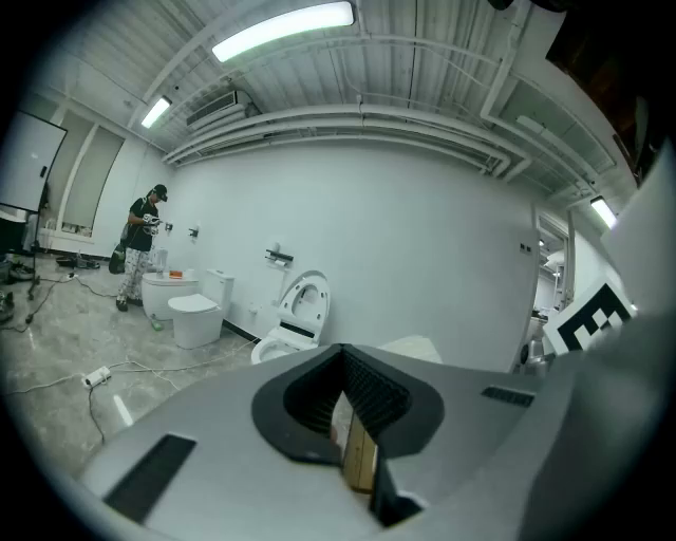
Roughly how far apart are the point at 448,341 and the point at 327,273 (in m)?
1.343

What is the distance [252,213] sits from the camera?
179.5 cm

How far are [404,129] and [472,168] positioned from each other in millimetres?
934

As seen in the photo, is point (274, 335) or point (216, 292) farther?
point (216, 292)

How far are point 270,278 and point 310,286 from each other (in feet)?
1.823

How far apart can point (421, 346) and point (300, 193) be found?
188.3 cm

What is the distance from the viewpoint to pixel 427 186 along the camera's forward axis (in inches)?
56.61

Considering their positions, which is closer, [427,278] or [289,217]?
[427,278]

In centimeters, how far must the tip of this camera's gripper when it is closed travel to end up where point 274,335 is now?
124.3

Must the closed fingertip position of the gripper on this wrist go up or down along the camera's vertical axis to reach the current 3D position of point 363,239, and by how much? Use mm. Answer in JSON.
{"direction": "up", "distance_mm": 341}

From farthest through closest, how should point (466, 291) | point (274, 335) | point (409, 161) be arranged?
point (409, 161) → point (466, 291) → point (274, 335)

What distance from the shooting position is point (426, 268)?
137.3 cm

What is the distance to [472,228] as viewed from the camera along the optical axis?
4.309 ft

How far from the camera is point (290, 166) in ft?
5.794

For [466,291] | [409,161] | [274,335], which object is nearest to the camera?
[274,335]

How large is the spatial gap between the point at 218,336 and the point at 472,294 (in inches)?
104.25

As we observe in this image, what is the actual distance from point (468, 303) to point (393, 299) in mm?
749

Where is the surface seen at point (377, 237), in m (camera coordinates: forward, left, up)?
(1.484, -0.359, 0.306)

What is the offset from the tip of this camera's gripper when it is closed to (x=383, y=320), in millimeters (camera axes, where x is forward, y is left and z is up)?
(1291, -396, -422)

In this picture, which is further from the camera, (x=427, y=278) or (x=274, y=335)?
(x=427, y=278)

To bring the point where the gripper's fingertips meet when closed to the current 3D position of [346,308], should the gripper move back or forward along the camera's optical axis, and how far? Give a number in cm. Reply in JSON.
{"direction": "forward", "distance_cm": 136.4}

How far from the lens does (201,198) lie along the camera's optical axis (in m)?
2.103

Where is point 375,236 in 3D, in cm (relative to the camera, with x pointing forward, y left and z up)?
(148.9, -34.0, 31.7)

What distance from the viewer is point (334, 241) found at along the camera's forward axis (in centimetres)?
155.5

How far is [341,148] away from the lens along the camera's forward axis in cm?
166.3

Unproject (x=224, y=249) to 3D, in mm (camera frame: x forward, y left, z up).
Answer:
(1841, 1535, 257)

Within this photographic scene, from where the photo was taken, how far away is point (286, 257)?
157.3 centimetres
